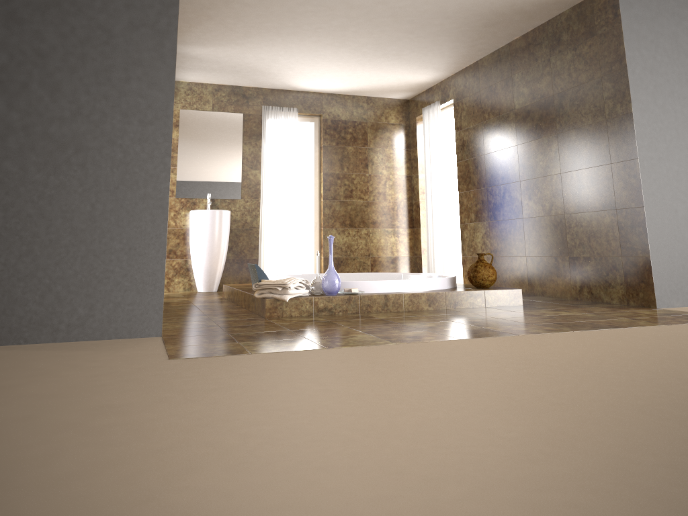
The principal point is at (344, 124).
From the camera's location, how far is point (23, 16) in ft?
10.2

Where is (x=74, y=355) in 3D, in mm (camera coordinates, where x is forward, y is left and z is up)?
(2475, 1150, -986)

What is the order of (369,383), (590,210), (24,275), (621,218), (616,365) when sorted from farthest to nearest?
(590,210) → (621,218) → (24,275) → (616,365) → (369,383)

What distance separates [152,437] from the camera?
4.43 ft

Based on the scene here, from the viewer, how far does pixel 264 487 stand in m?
1.06

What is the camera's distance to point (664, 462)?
1.15 metres

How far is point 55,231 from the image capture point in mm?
2948

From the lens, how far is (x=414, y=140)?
792cm

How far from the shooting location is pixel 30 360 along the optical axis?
7.80 ft

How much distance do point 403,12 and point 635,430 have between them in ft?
13.8

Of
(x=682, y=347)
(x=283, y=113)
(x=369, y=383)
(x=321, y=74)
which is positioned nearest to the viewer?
(x=369, y=383)

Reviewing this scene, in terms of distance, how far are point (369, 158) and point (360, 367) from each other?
5.64 meters

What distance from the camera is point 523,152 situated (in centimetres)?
564

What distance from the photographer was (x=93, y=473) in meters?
1.13

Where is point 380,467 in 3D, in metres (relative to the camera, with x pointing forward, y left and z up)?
(1.15, -0.07, -0.68)

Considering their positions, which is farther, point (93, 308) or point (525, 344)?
point (93, 308)

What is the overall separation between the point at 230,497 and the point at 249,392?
2.61 ft

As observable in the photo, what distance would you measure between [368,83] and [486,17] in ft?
7.57

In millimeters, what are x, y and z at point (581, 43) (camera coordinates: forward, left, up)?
(4970, -2033, 694)

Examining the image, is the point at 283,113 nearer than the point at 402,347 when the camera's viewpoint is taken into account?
No

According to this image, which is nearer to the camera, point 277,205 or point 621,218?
point 621,218

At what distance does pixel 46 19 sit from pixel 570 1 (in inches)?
159

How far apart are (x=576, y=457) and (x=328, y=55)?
17.5ft
